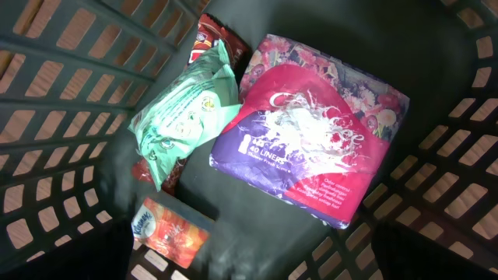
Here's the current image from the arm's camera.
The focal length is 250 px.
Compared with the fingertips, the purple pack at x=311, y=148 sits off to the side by 5cm to the right.
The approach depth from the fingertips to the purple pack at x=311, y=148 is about 11cm.
